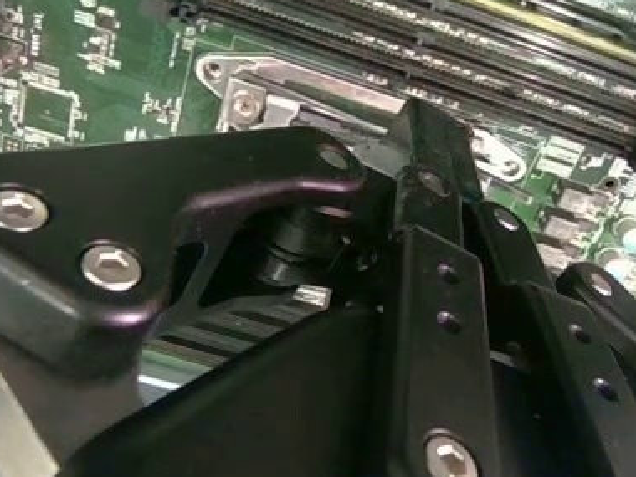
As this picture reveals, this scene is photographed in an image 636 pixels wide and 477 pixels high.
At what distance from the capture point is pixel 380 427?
0.070 m

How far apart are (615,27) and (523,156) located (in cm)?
4.6

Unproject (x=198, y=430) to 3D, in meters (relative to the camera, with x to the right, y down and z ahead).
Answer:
(-0.011, 0.019, 0.068)

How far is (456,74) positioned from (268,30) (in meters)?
0.055

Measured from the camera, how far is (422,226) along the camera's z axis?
0.108 m

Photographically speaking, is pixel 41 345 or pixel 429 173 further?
pixel 429 173

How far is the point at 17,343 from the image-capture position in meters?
0.074

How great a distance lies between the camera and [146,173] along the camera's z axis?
0.297 ft

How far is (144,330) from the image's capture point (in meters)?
0.074

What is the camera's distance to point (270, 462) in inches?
2.67

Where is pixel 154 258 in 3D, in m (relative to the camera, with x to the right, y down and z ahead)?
(-0.019, 0.002, 0.079)

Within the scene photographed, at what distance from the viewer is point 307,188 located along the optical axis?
10.6cm

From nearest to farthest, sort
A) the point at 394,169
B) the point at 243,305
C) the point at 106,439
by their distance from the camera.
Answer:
the point at 106,439
the point at 243,305
the point at 394,169

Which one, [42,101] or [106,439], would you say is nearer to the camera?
[106,439]

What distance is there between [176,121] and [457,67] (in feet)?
0.284

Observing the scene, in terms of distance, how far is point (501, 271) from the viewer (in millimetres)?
111

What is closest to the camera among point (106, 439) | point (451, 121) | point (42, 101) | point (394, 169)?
point (106, 439)

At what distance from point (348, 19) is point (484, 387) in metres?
0.128

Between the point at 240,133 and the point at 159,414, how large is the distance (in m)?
0.053

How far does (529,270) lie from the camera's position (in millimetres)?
114

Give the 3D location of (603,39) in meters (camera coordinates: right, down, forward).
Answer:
(0.080, -0.056, 0.174)

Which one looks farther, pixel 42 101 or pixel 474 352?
pixel 42 101
